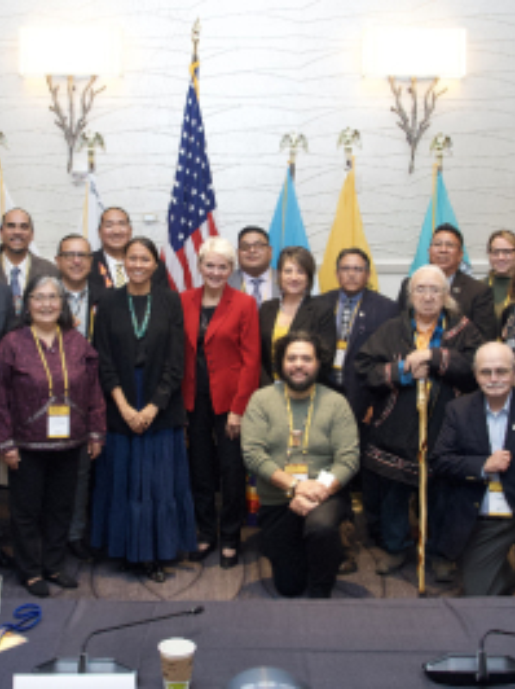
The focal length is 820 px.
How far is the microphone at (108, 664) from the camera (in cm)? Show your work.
Opposite edges: (33, 671), (203, 606)
True size across the line of sight ≈ 36.2 cm
Size in pixels = √((203 - 33)² + (671 - 606)²) = 182 px
Depth = focal length × true size / size in pixels = 820 × 36.2 / 182 = 163.1 cm
